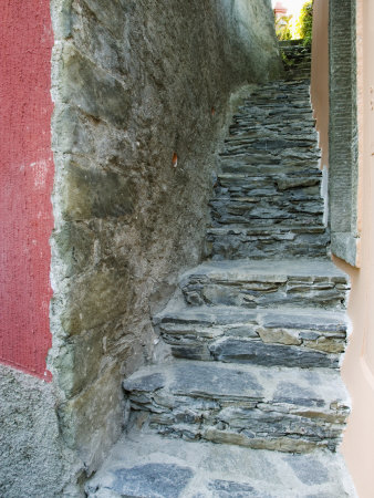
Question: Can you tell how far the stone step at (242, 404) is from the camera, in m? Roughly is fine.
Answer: I'd estimate 2.02 m.

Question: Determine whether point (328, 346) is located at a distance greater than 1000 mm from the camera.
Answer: Yes.

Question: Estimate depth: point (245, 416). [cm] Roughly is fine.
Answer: About 201 cm.

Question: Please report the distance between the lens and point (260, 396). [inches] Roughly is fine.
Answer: It's roughly 79 in from the lens.

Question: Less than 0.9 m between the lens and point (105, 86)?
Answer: No.

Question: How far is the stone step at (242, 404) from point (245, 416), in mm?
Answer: Approximately 46 mm.

